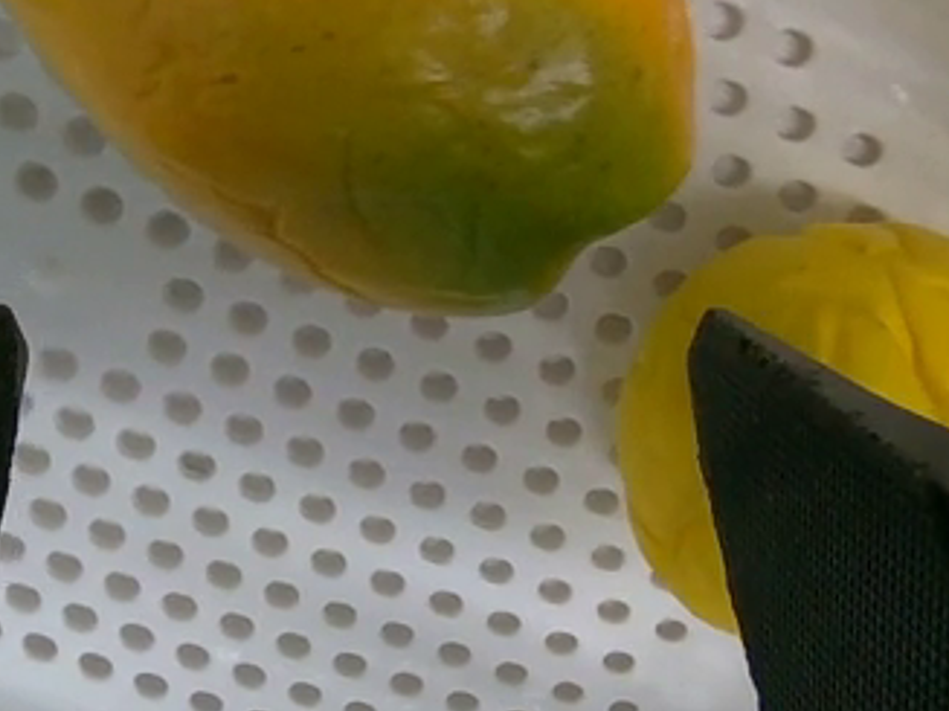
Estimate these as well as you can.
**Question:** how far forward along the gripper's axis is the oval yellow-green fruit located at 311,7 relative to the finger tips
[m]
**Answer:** 0.012m

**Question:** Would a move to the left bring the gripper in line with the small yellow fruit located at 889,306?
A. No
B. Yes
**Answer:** A

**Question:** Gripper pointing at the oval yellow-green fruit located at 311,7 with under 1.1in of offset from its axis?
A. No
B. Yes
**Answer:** A

